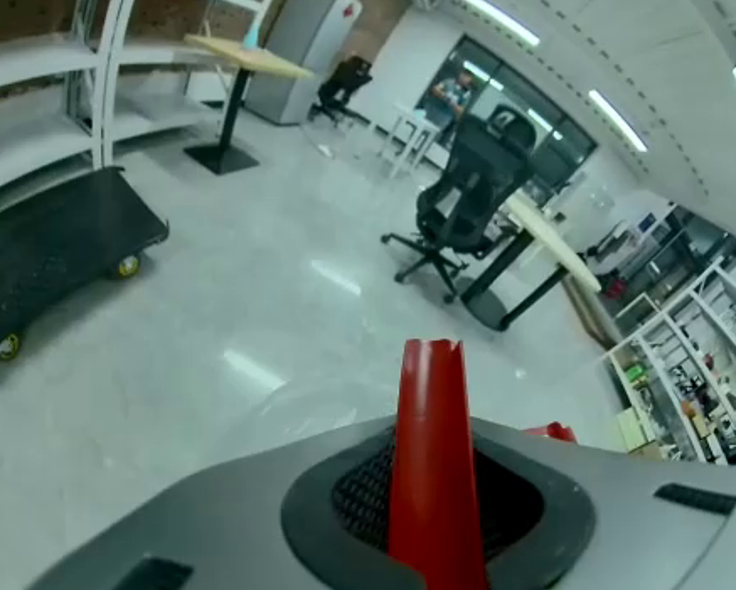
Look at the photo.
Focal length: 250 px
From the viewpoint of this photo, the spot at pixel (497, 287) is 2.3 m away.
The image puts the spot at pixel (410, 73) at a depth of 4.2 m.
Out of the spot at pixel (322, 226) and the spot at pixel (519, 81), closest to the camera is the spot at pixel (322, 226).
